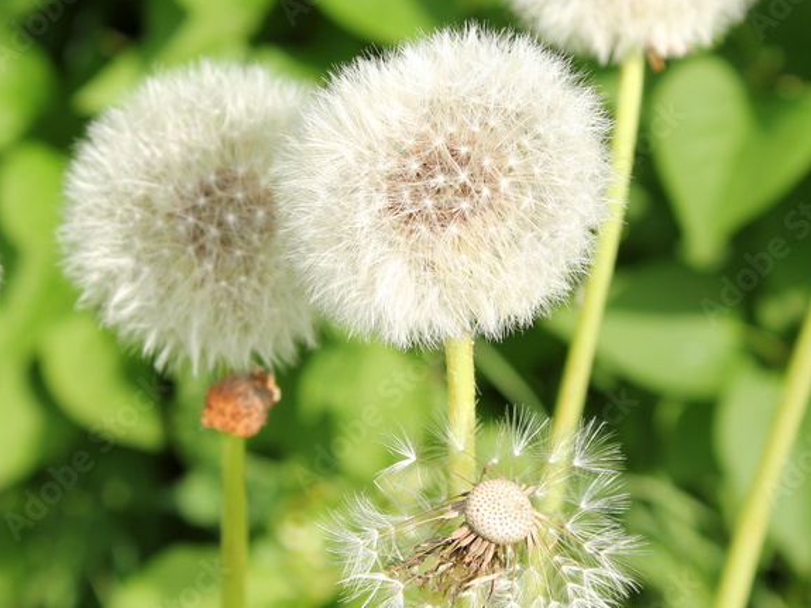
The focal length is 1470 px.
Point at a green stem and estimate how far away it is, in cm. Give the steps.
Location: (602, 260)
Endpoints: (560, 443), (639, 51)
Size in pixels = √((639 - 560)² + (443 - 51)²) = 400 px
Physical size ≈ 6.3 cm
Distance = focal length × physical size / size in pixels = 1470 × 6.3 / 400 = 23.2 cm
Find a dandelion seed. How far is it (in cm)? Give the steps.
Location: (443, 188)
Endpoints: (302, 272), (595, 98)
Size in pixels = √((595 - 302)² + (272 - 98)²) = 341 px
Physical size ≈ 4.9 cm
Distance = focal length × physical size / size in pixels = 1470 × 4.9 / 341 = 21.1 cm
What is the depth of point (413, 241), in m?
0.209
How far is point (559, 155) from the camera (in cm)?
21.1
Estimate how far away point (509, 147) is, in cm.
21.1
